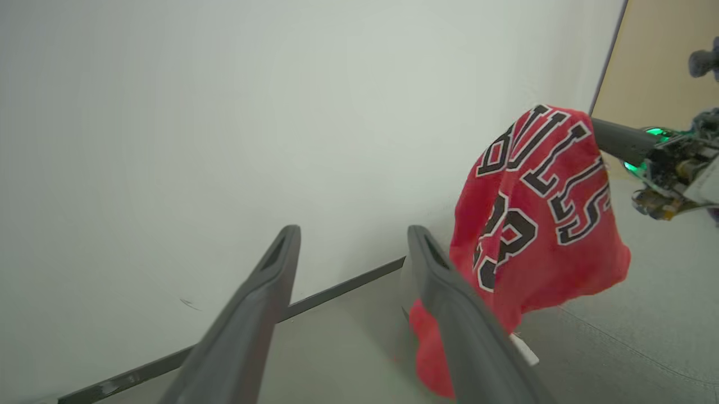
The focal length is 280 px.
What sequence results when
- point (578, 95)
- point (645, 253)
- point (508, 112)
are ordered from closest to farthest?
point (645, 253)
point (508, 112)
point (578, 95)

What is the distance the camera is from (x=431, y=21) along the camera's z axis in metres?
0.730

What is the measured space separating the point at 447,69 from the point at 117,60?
818 millimetres

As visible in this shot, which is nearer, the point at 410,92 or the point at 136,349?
the point at 136,349

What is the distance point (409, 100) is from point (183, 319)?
82.7 cm

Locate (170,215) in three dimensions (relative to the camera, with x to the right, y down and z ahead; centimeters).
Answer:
(-38.7, 0.3, 54.0)

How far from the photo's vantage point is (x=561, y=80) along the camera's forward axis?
130.9cm

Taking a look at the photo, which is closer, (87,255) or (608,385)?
(608,385)

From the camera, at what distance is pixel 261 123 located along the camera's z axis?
58.8 cm

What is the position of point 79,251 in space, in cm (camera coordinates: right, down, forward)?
(-51.6, 6.8, 46.8)

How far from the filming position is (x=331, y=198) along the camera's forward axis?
0.756m

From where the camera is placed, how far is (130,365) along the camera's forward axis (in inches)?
22.70

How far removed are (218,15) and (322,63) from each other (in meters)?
0.223

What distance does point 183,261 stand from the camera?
0.581 m

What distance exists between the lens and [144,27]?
0.426m

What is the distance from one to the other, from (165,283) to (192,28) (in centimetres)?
51.3

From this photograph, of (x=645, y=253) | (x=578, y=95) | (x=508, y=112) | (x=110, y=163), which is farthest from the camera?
(x=578, y=95)

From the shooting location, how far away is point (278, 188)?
65.8cm

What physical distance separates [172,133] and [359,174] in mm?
455

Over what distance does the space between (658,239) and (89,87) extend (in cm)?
119.5

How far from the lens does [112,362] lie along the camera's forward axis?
0.552 metres

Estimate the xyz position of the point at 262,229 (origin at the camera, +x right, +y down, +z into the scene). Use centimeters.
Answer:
(-24.2, 3.9, 66.5)

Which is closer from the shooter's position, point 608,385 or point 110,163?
point 608,385
